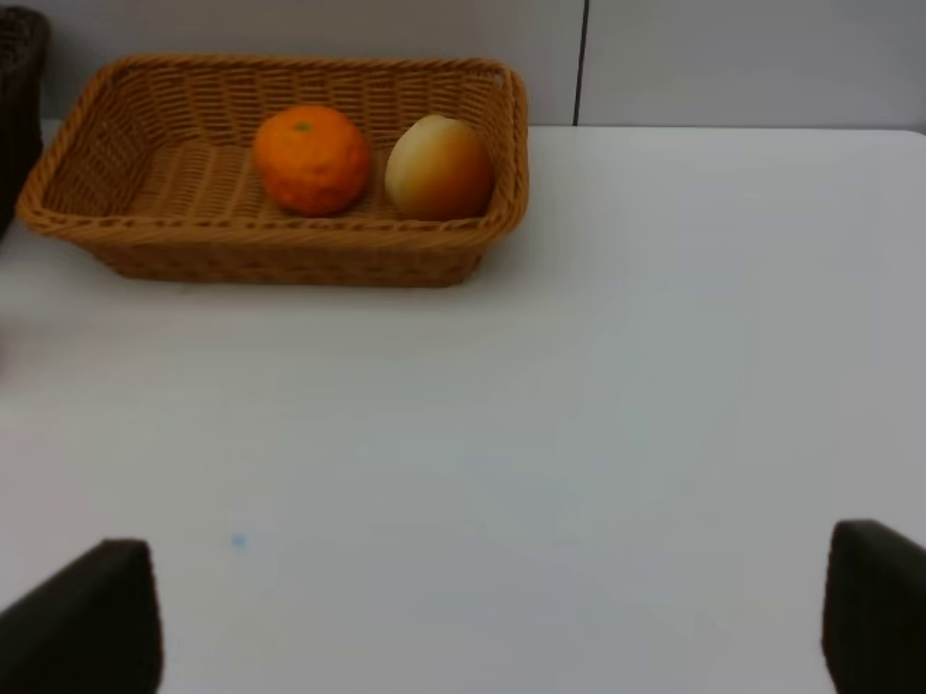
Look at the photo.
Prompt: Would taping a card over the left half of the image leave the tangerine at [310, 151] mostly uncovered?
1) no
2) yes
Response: 1) no

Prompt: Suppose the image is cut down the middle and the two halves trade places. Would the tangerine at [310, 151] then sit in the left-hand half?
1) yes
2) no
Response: 2) no

